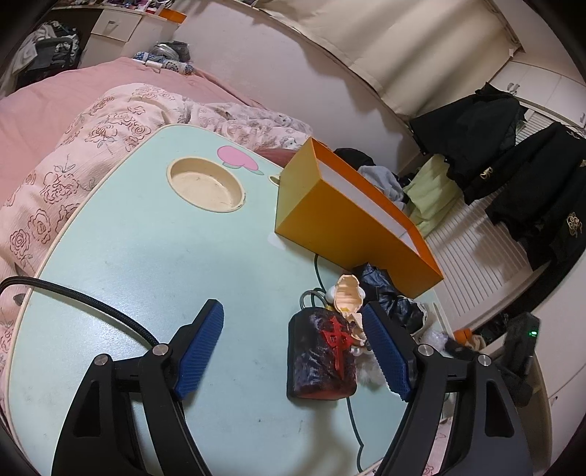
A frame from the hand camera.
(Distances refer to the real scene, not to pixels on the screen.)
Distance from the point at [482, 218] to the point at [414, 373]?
Roughly 1.139 meters.
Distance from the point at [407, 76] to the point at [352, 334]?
Roughly 1.496 meters.
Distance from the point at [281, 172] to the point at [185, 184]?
Roughly 0.157 meters.
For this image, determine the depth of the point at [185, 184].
I'd estimate 0.183 meters.
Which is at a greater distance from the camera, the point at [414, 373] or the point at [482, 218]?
The point at [482, 218] is further away.
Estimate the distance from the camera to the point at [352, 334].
0.157 meters.
